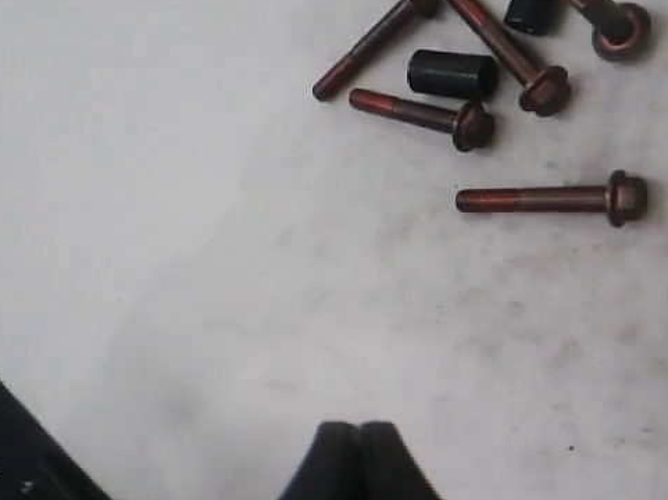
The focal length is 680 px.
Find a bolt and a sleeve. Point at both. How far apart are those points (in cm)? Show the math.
Bolt: at (550, 199), depth ≈ 25.6 cm
Sleeve: at (453, 75), depth ≈ 27.3 cm
Difference across the image ≈ 6.2 cm
Depth difference = 27.3 − 25.6 = 1.7 cm
Straight-line distance = √(difference across the image² + depth difference²) = √(6.2² + 1.7²) = 6.4 cm
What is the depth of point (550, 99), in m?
0.253
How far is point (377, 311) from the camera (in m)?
0.311
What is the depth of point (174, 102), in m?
0.393
